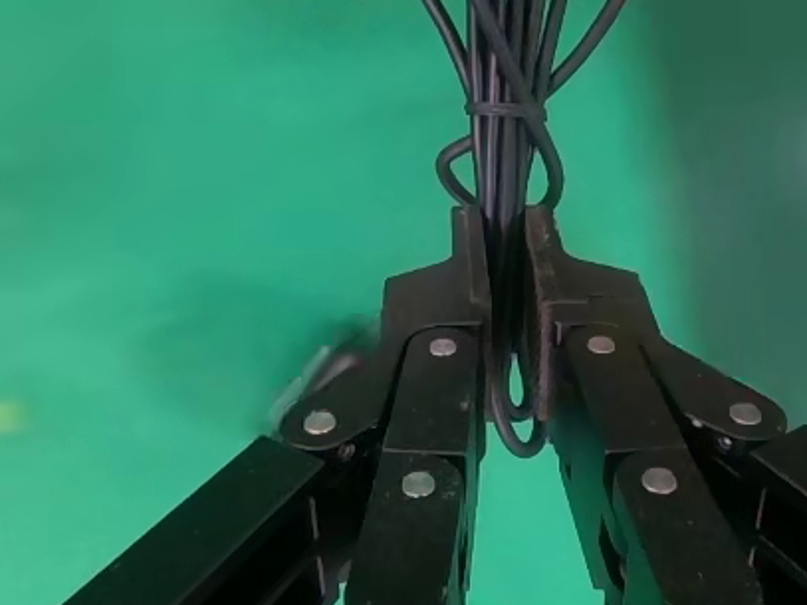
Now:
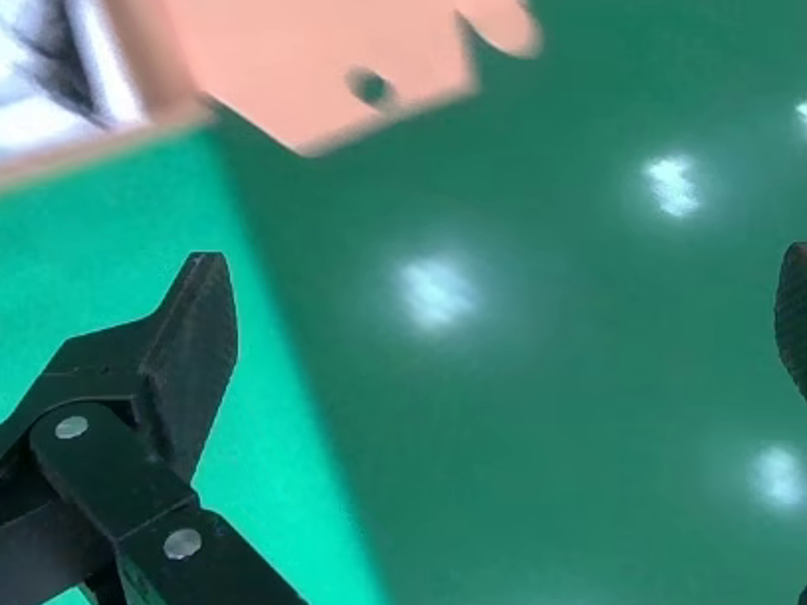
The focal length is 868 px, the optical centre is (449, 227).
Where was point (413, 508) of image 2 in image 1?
hidden
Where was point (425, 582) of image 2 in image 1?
hidden
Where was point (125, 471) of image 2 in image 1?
on the gripper
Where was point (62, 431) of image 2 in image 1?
on the gripper
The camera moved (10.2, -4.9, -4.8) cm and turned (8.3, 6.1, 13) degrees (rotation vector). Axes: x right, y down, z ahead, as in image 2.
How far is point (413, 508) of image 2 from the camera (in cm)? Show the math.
Same point in image 1: hidden, so can't triangulate
Depth ~ 51.4 cm
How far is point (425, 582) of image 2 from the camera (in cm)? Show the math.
Same point in image 1: hidden, so can't triangulate
Depth ~ 50.6 cm
